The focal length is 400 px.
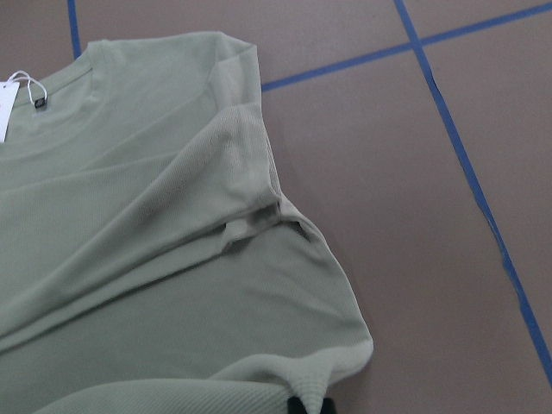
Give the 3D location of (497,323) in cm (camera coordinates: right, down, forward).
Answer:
(20.2, 10.8, 36.5)

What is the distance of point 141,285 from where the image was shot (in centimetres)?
40.7

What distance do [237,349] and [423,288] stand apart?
187 mm

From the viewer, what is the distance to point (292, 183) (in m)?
0.42

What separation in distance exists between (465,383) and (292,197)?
0.769 ft

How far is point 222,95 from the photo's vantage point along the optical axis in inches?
18.07

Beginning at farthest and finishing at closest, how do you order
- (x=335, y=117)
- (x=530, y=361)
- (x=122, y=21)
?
(x=122, y=21) → (x=335, y=117) → (x=530, y=361)

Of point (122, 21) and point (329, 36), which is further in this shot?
point (122, 21)

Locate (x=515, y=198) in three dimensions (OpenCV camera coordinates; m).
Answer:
(0.237, -0.007, 0.395)

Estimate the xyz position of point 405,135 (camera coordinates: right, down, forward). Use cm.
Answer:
(13.8, -7.5, 42.6)

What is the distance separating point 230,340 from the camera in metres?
0.38

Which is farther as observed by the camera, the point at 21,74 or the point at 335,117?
the point at 21,74

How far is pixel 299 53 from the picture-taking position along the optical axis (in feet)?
1.54

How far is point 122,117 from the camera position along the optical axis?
464 millimetres

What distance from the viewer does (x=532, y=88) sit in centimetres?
42.7

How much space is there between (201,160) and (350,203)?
0.537 feet

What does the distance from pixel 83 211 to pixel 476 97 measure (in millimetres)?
446

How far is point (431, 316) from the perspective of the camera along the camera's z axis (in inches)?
14.67

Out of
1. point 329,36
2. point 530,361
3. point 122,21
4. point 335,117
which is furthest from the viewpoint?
point 122,21

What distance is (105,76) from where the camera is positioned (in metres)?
0.48

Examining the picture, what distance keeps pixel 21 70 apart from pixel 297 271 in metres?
0.43

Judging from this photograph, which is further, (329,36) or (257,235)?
(329,36)

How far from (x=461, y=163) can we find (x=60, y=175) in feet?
1.43
